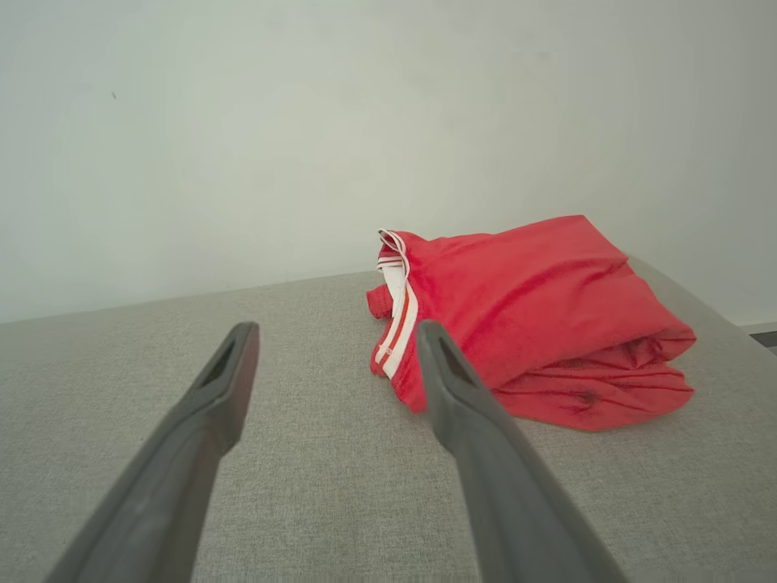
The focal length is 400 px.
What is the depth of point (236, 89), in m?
0.515
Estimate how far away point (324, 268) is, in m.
0.640
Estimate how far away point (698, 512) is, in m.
0.203
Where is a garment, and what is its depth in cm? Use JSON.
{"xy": [564, 330], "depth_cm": 24.5}
